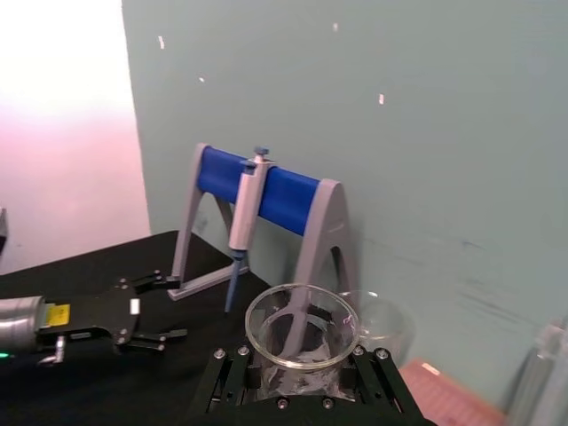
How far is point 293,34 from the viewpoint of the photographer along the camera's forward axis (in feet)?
1.64

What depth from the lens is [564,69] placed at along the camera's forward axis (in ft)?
0.93

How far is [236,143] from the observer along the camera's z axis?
66.9 centimetres

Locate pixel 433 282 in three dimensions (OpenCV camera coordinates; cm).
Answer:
(18.3, 8.4, 41.9)

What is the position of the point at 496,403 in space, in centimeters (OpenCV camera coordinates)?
(24.3, 21.6, 39.2)

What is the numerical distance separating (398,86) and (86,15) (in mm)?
870

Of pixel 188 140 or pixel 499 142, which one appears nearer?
pixel 499 142

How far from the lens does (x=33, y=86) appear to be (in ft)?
2.82

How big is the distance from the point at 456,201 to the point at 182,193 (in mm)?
699

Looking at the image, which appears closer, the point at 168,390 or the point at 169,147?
the point at 168,390

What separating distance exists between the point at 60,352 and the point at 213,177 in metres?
0.31

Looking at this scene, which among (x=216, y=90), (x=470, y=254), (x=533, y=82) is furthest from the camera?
(x=216, y=90)

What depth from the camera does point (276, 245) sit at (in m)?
0.65

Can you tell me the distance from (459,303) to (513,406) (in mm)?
115

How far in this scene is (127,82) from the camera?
3.246 feet

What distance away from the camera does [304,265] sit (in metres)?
0.41

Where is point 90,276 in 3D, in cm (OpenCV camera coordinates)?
(-38.3, 12.6, 69.3)

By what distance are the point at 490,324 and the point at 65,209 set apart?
105.6 centimetres

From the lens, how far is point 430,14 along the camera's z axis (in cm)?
35.4

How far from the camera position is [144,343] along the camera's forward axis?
381 millimetres

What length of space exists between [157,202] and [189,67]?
0.46 m

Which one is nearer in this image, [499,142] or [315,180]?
[499,142]

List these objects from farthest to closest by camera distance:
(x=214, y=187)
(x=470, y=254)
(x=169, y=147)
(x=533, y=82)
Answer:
(x=169, y=147), (x=214, y=187), (x=470, y=254), (x=533, y=82)
